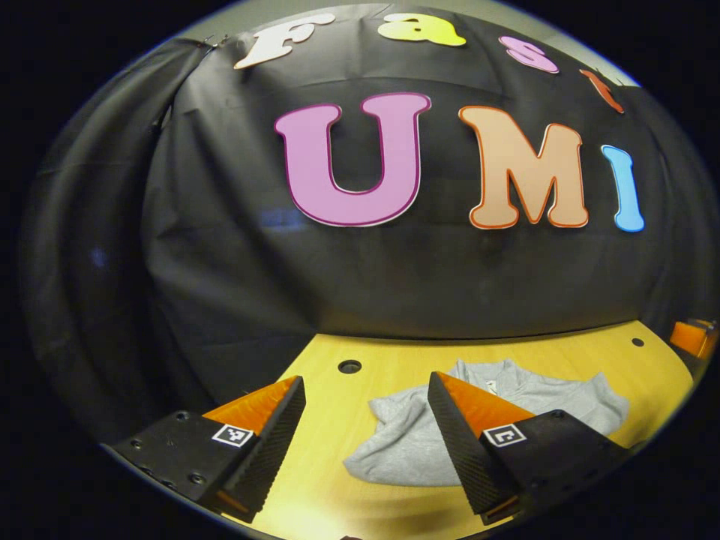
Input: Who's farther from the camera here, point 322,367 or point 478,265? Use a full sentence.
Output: Depth comparison of point 322,367 and point 478,265: the farther is point 322,367.
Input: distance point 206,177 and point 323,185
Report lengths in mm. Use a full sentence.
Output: distance from point 206,177 to point 323,185 is roughly 310 mm
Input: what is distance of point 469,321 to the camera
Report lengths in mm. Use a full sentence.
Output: Along the camera's viewing axis, point 469,321 is 510 mm out.
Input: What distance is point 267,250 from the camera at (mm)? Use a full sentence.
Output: Relative to the camera, point 267,250 sits at a depth of 518 mm.
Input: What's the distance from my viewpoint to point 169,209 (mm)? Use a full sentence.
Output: The depth of point 169,209 is 463 mm.
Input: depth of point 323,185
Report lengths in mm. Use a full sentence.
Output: In this image, the depth of point 323,185 is roughly 456 mm.
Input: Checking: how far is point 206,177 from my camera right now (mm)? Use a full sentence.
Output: The range from the camera to point 206,177 is 460 mm.
